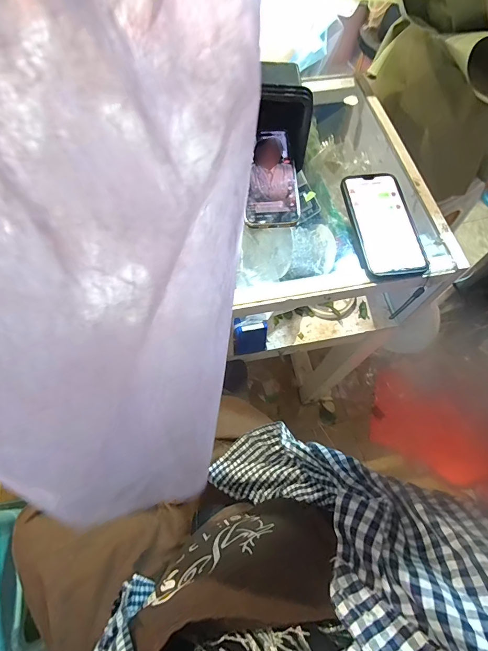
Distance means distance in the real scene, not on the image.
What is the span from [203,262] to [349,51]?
1635 millimetres

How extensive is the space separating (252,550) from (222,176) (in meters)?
0.265

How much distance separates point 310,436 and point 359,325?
596 mm

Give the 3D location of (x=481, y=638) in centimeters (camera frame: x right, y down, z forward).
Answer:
(9.0, 11.9, 13.0)

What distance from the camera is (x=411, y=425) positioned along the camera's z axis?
1.068 m

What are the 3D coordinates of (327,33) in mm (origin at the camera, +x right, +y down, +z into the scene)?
(269, -938, 1101)

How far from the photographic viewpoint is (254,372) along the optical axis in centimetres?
113.1

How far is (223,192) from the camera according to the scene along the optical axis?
102mm

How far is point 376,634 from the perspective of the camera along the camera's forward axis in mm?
151

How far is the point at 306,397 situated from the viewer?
3.593 ft

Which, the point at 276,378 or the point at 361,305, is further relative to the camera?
the point at 276,378

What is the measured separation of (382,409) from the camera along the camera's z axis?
1.108 meters

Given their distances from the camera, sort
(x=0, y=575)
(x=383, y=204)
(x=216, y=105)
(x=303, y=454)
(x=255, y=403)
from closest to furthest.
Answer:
(x=216, y=105) → (x=303, y=454) → (x=383, y=204) → (x=0, y=575) → (x=255, y=403)

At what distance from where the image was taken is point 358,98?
1.873 ft

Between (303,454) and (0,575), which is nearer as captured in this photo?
(303,454)

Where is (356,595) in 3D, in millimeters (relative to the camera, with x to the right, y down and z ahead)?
(53, 127, 161)

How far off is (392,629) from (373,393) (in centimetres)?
103.8

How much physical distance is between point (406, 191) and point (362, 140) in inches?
6.75

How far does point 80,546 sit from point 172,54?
593 mm

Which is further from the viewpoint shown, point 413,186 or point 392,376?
point 392,376

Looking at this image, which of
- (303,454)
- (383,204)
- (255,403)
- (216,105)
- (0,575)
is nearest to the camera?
(216,105)

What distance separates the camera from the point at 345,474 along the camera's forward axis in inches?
9.16

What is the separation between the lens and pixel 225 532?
30.6 cm
